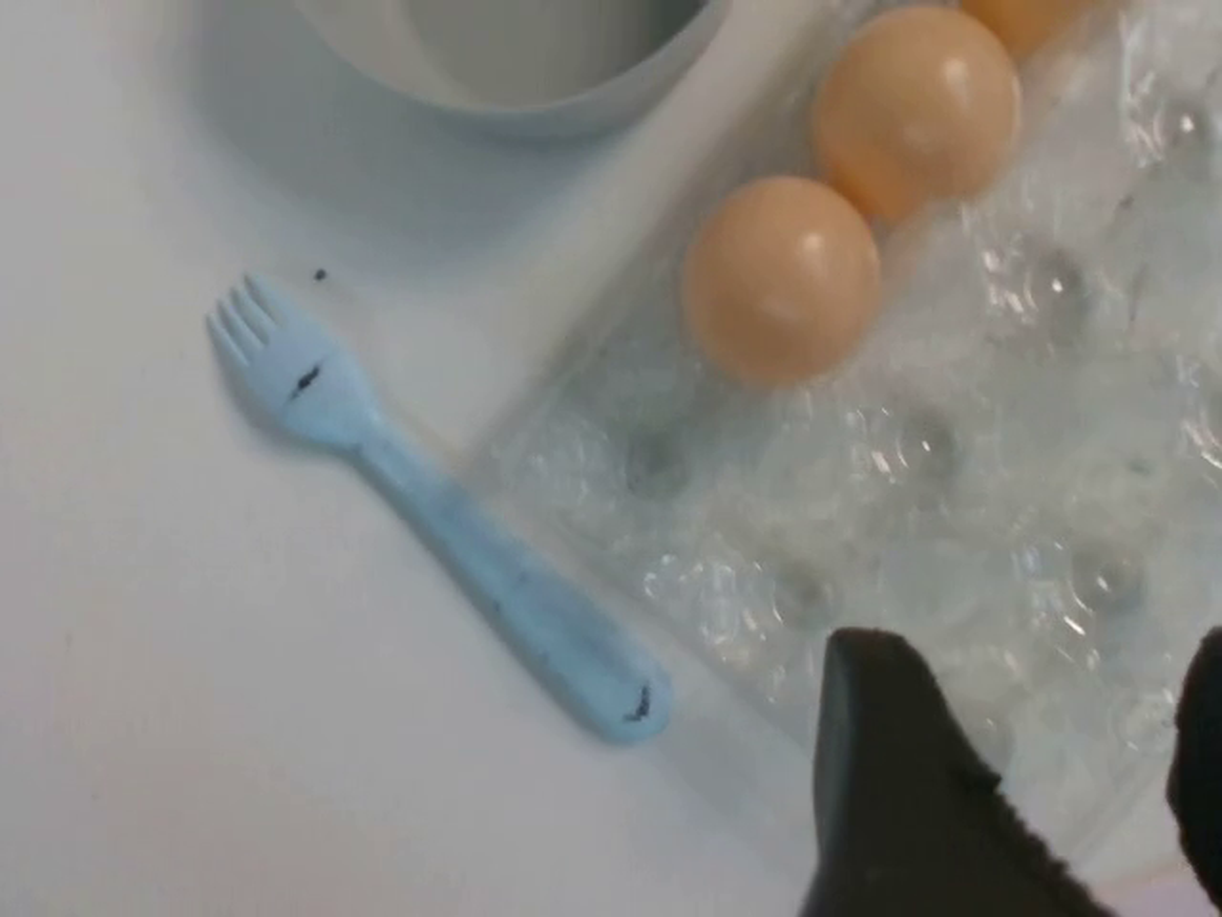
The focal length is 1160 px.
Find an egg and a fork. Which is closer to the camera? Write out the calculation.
Egg: at (783, 272), depth ≈ 25.5 cm
Fork: at (298, 377), depth ≈ 33.1 cm
Depths: 25.5 < 33.1
Closer: egg
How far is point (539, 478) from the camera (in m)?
0.318
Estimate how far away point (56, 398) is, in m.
0.351
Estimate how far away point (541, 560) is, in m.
0.311
